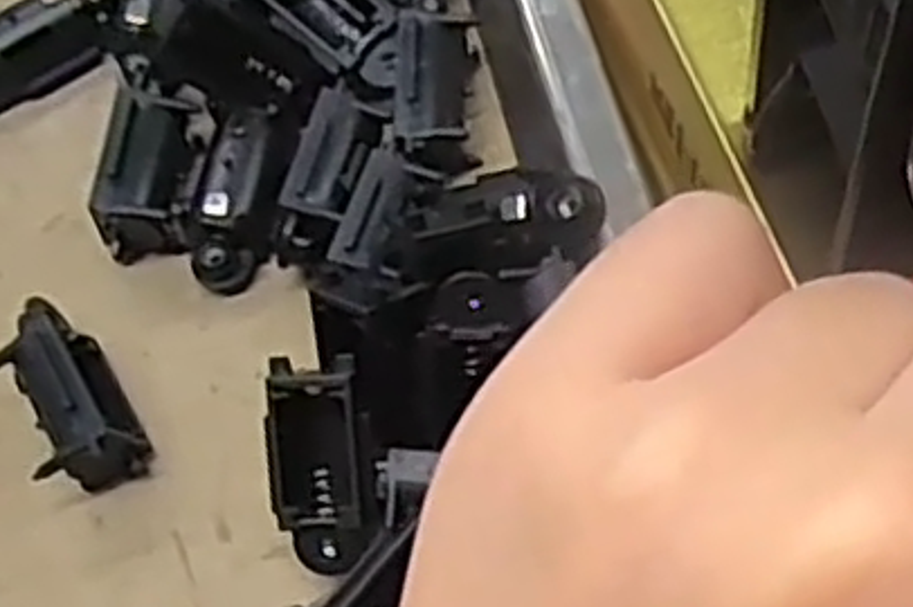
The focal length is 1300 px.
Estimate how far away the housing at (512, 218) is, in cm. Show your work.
Opposite edges: (400, 238), (605, 216)
True size ~ 3.7 cm
Apparent size = sqrt((605 - 400)**2 + (238 - 216)**2) = 206 px
Depth = focal length * true size / apparent size = 1300 * 3.7 / 206 = 23.3 cm
